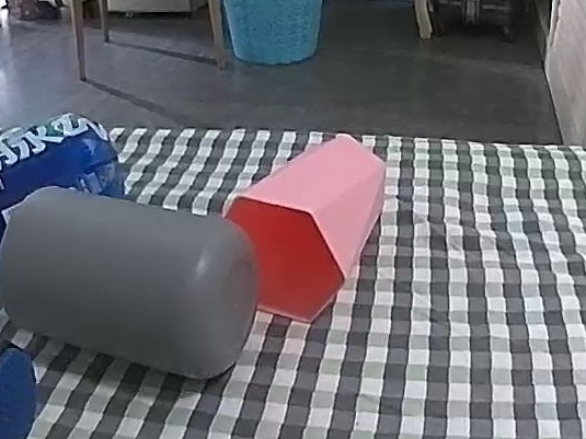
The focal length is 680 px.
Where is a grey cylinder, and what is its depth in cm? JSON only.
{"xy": [134, 280], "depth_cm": 25.8}
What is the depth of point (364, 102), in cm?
187.5
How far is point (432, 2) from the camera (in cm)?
235.8
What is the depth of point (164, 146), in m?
0.482
